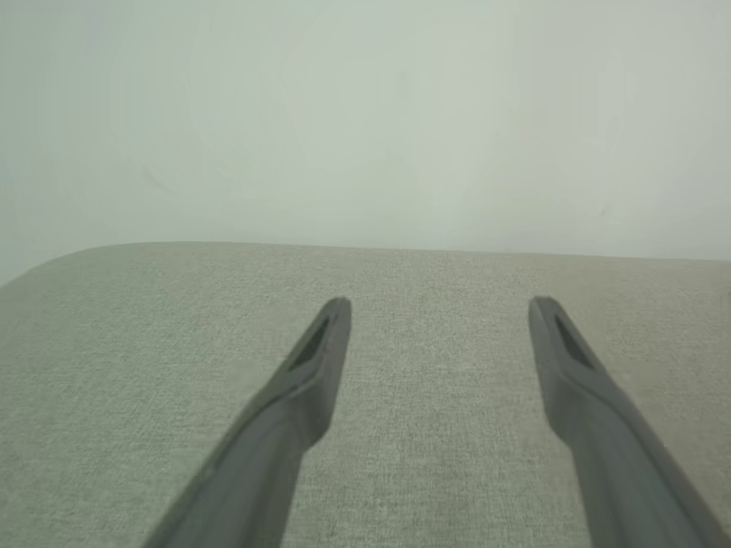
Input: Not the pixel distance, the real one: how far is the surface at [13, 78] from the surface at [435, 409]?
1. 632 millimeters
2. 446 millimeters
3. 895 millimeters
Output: 1.
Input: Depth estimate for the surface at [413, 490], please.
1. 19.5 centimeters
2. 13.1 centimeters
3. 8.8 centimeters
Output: 1.
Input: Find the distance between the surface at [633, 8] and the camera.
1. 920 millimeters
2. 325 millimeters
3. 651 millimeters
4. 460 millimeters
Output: 4.
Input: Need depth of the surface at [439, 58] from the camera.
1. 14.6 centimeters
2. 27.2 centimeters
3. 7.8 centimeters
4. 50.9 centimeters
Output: 4.
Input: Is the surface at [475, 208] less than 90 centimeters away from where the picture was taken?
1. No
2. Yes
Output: 2.
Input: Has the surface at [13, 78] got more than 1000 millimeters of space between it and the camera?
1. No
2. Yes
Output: 1.
